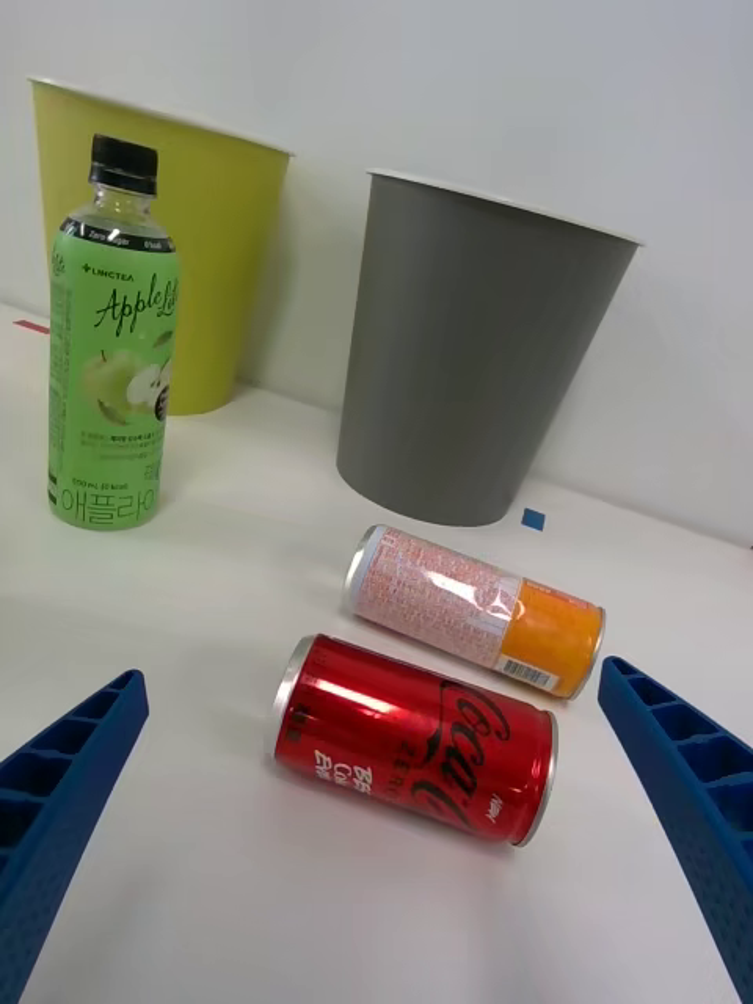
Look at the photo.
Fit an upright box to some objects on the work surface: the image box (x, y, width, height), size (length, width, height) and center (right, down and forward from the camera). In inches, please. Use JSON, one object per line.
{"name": "red soda can", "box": [268, 635, 289, 211], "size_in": [4.1, 1.4, 2.1], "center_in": [0.4, 3.8, 9.5]}

